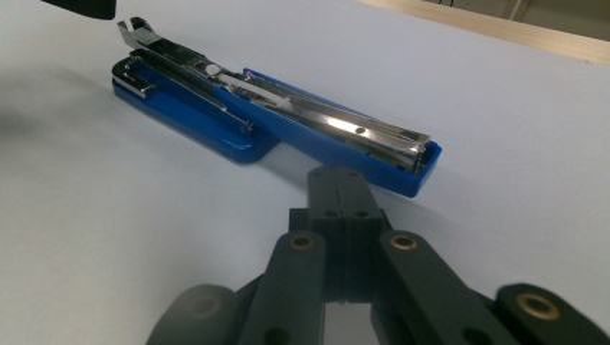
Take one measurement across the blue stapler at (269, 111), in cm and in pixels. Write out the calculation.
Real size ≈ 4.4 cm
Endpoints: (249, 161), (281, 82)
Size in pixels = √((281 − 249)² + (161 − 82)²) = 85 px
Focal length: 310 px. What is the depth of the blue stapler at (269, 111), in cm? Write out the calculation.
Distance from the camera = focal length × real size / size in pixels = 310 × 4.4 / 85 = 16.0 cm
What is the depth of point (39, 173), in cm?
16.8
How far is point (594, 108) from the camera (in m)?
0.195
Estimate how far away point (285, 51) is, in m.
0.251
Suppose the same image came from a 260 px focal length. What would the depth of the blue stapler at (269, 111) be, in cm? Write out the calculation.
Distance from the camera = focal length × real size / size in pixels = 260 × 4.4 / 85 = 13.5 cm
